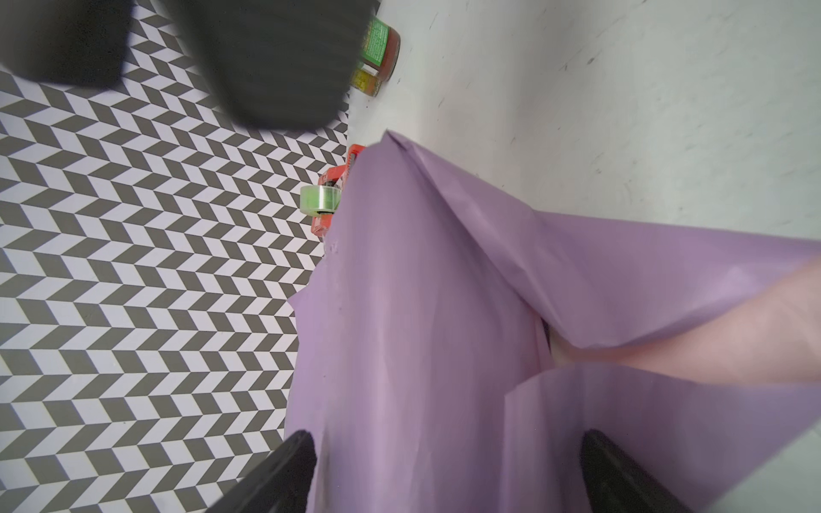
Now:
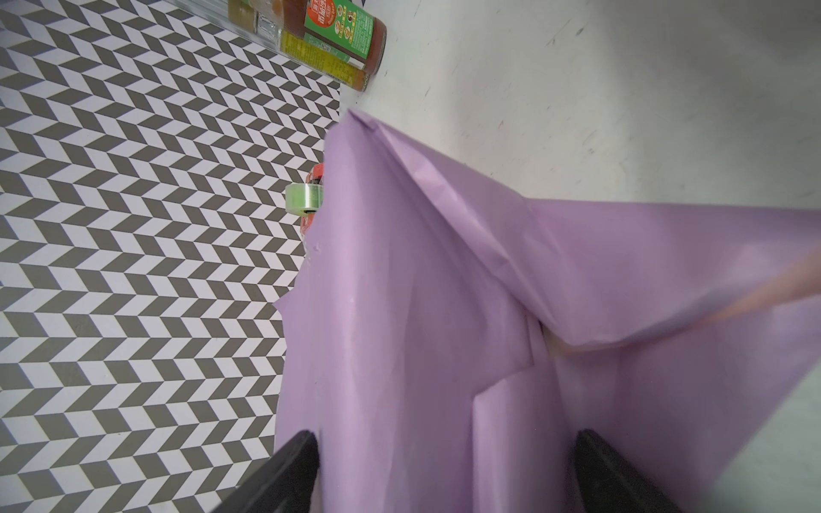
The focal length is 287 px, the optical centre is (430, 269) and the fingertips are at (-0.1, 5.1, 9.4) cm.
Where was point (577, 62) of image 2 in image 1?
[587, 88]
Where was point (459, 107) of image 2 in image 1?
[472, 120]
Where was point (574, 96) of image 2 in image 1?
[583, 120]
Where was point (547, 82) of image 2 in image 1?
[557, 105]
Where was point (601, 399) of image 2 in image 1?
[601, 397]
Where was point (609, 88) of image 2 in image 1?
[618, 115]
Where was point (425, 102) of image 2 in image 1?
[438, 112]
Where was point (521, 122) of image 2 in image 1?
[532, 139]
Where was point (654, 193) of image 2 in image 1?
[654, 213]
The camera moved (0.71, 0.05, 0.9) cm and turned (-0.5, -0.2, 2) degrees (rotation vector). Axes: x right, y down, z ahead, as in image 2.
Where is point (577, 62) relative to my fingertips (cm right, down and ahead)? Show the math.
In image 1: (587, 88)
Lens distortion: small, but non-square pixels can throw off triangulation
Depth by eye ≈ 11.1 cm
Right of the camera ≈ 5.6 cm
Down from the camera ≈ -7.5 cm
Offset = (right, down, depth) − fingertips = (5.6, -7.5, 11.1) − (-0.1, 5.1, 9.4) = (5.7, -12.6, 1.7) cm
Would closing now pinch that exact spot? no
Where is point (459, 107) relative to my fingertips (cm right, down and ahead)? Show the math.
In image 1: (472, 120)
Lens distortion: small
Corrected for the turn = (472, 120) rotated by (0.5, 0.2, -2) degrees = (468, 115)
Shift in x = 468 − 459 = 9 px, too small to triangulate
Depth by eye ≈ 18.3 cm
Right of the camera ≈ 1.9 cm
Down from the camera ≈ -9.7 cm
Offset = (right, down, depth) − fingertips = (1.9, -9.7, 18.3) − (-0.1, 5.1, 9.4) = (2.0, -14.8, 8.9) cm
Would closing now pinch that exact spot? no
